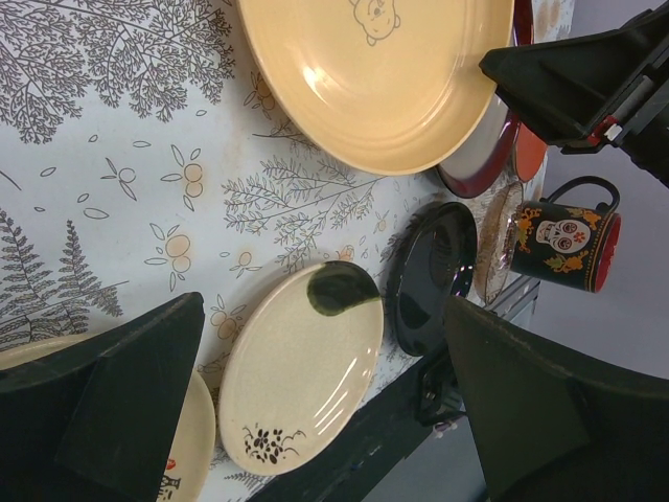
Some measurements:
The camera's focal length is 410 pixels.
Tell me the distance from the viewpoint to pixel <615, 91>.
0.248 m
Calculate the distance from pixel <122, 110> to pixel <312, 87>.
0.100 m
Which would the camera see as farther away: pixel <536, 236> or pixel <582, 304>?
pixel <582, 304>
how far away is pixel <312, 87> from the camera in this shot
0.224 m
